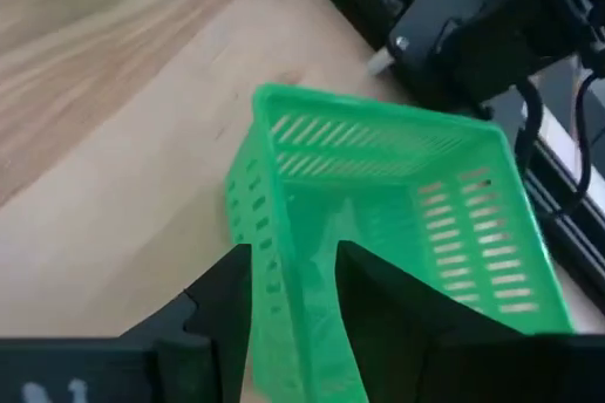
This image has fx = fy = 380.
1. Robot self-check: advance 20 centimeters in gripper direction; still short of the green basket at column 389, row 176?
no
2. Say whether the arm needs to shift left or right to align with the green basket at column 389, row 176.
The green basket at column 389, row 176? right.
